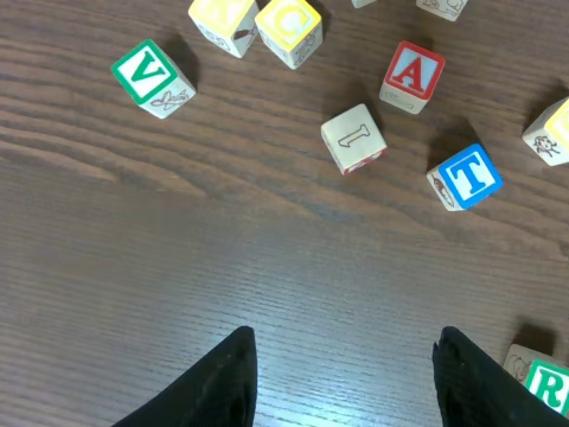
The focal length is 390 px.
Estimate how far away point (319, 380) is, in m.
0.254
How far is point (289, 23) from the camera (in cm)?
22.7
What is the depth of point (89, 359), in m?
0.251
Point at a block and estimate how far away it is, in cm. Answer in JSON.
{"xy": [152, 78], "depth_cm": 22.5}
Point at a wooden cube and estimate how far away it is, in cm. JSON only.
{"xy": [352, 135], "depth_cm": 22.6}
